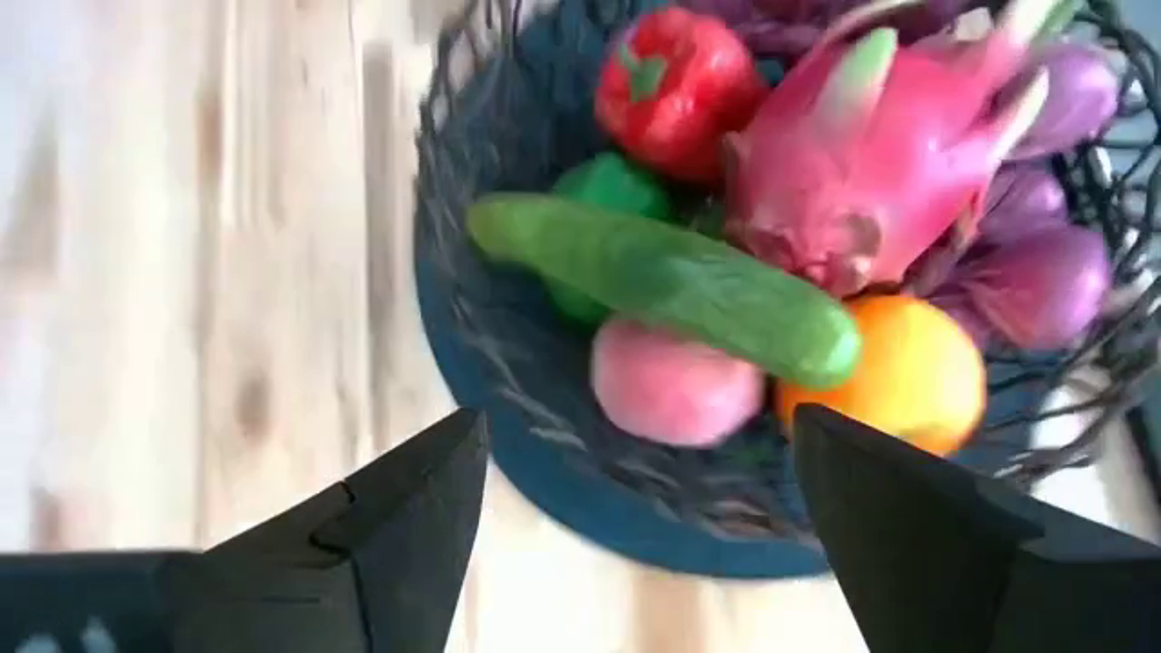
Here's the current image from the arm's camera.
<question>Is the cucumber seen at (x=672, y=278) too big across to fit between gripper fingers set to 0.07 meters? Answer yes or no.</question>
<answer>No.</answer>
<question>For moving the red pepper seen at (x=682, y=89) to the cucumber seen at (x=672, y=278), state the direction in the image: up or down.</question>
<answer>Down.</answer>
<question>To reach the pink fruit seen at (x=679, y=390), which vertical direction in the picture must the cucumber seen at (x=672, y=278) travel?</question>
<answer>Down.</answer>
